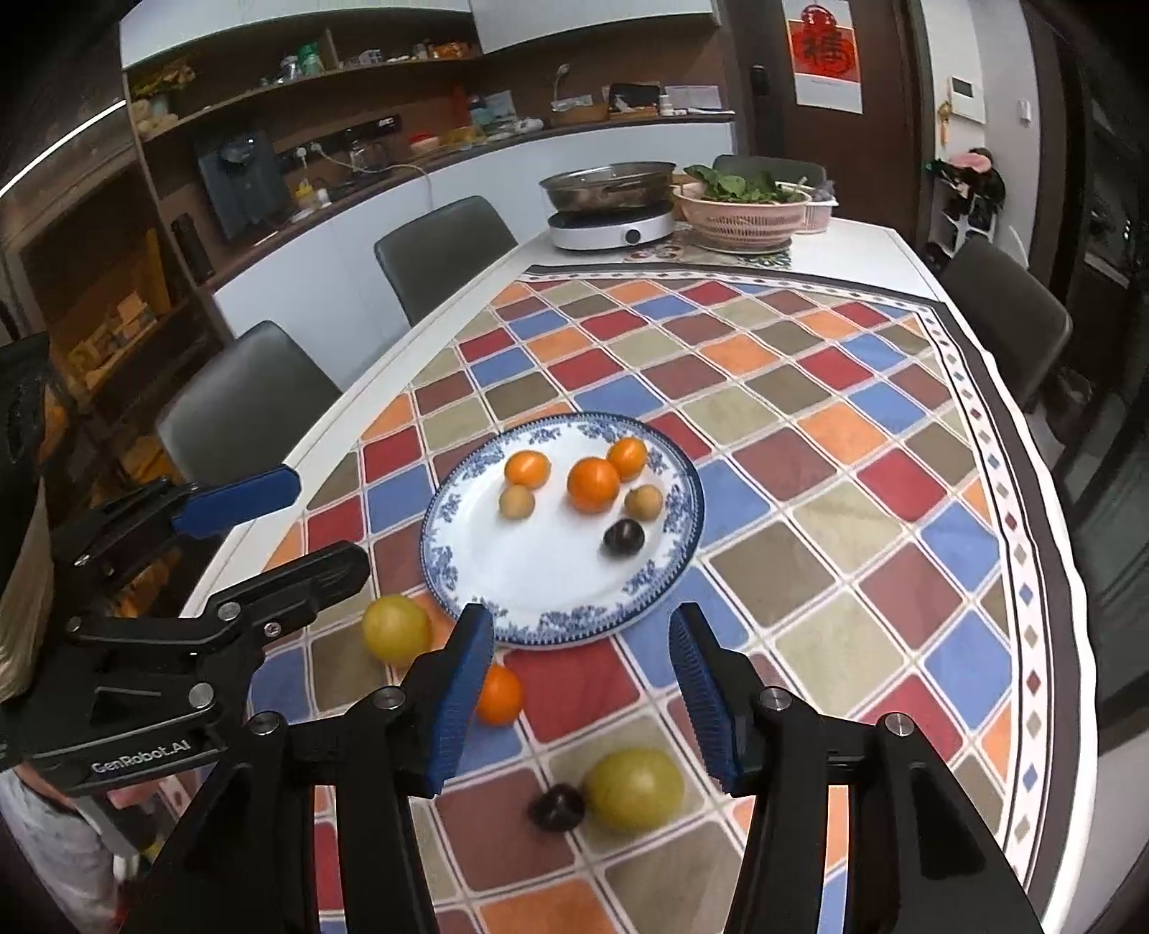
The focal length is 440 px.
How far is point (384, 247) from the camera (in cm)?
75.6
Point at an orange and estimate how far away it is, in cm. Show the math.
Pixel: (592, 481)
Edge pixels: (593, 457), (593, 512)
Apparent size = 512 - 457 = 55 px
True size ≈ 4.0 cm
Depth = focal length · true size / apparent size = 440 · 4.0 / 55 = 32.0 cm
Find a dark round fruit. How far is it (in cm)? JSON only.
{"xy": [560, 809], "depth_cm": 18.4}
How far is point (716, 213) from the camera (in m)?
0.57
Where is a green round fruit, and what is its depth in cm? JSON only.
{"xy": [632, 789], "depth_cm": 17.0}
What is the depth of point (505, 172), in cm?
141.1
